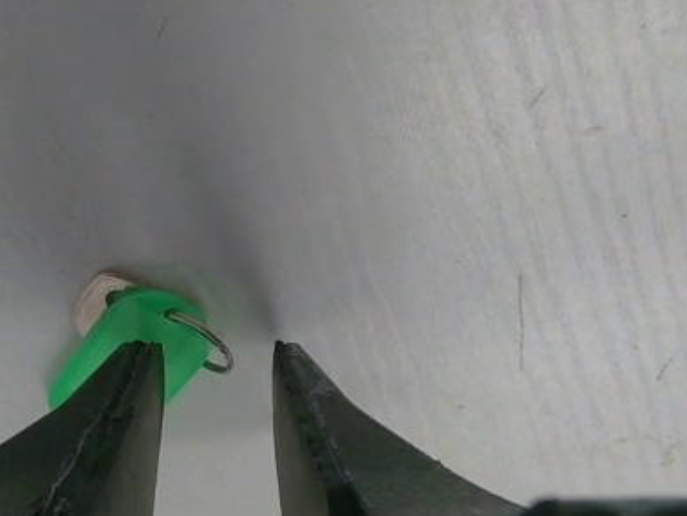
The camera is separated from the point at 141,429 by 11.1 centimetres.
Between the point at 402,263 and the point at 357,95, the more distant from the lens is the point at 402,263.
The distance between the lens and the point at 49,197 is 13.9 centimetres.
The real-world distance between the point at 546,140 and the point at 402,263 is approximately 3.4 centimetres.
The point at 379,179 sits 13.8 centimetres from the camera.
